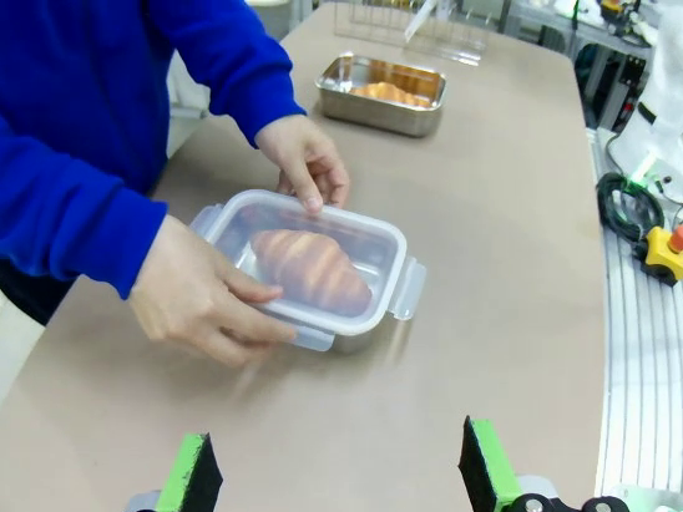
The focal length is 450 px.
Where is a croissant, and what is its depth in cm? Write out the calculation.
Pixel: (305, 262)
Endpoints: (253, 249), (368, 286)
Apparent size = √((368 − 253)² + (286 − 249)²) = 121 px
Actual size ≈ 12.7 cm
Depth = focal length × actual size ÷ apparent size = 450 × 12.7 ÷ 121 = 47.2 cm
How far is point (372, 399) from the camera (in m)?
0.408
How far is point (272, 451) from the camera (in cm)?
38.0
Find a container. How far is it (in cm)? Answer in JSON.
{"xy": [352, 71], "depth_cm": 65.5}
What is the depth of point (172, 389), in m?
0.409
